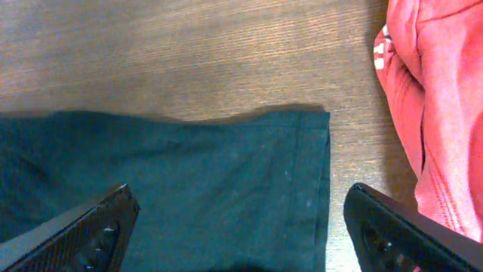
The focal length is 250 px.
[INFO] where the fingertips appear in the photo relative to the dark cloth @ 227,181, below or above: Below.
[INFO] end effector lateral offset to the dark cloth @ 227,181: 12 mm left.
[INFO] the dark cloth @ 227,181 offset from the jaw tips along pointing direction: 118 mm.
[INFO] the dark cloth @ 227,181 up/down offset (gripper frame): 63 mm down.
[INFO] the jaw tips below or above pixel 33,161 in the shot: Below.
